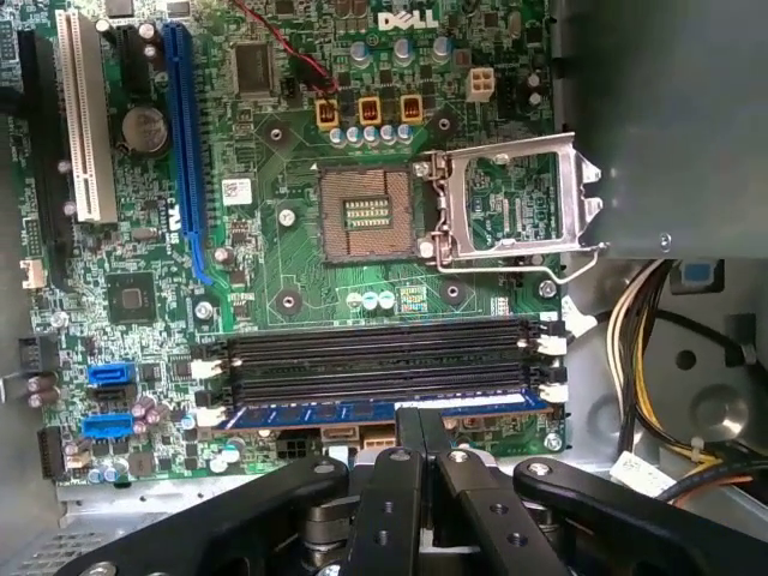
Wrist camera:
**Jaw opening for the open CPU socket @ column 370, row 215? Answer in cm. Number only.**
4.0

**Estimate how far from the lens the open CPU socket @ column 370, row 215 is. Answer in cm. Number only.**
21.2

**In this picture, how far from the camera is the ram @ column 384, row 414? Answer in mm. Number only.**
195

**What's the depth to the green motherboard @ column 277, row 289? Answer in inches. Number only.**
8.5

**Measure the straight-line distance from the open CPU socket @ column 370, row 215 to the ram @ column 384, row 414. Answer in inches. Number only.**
3.4

